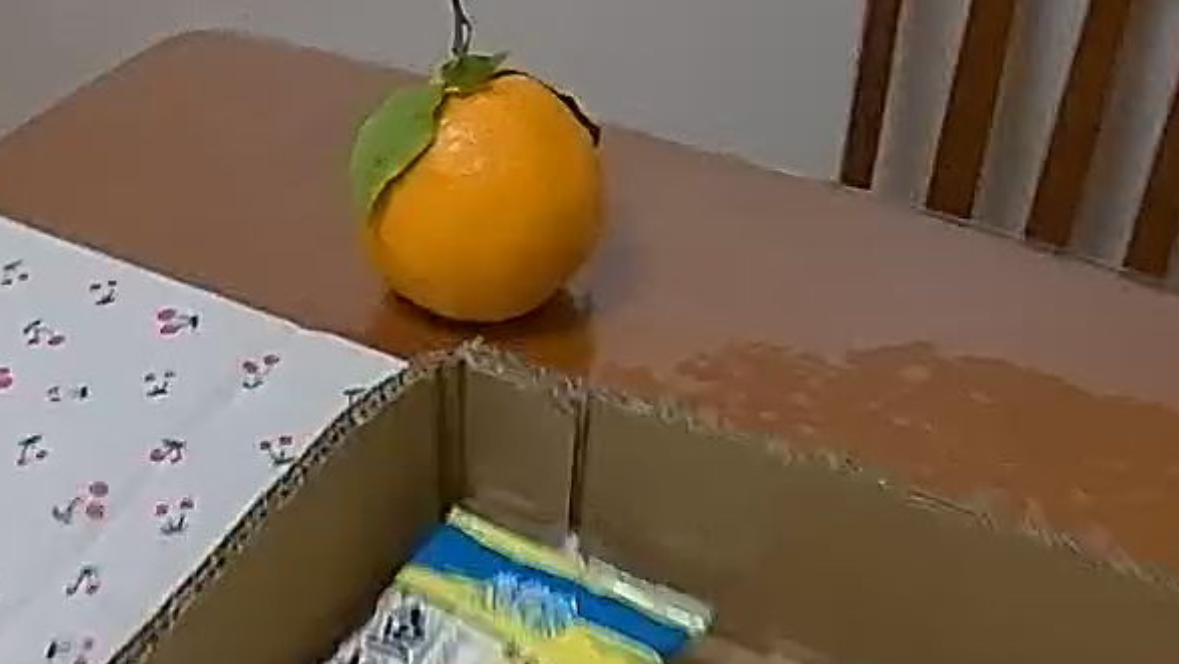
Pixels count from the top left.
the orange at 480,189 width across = 8 centimeters
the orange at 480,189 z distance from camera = 45 centimeters
